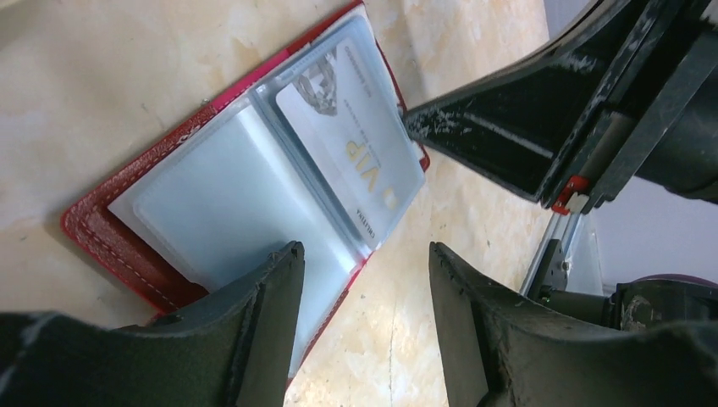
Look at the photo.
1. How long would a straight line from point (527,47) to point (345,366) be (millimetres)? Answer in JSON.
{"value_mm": 370}
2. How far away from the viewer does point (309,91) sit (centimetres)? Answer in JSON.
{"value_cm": 15.1}
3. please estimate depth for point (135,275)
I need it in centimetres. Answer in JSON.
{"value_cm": 11.2}
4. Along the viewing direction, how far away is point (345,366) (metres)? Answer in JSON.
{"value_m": 0.182}
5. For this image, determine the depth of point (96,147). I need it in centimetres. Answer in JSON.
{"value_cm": 10.6}
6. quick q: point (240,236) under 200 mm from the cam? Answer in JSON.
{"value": true}
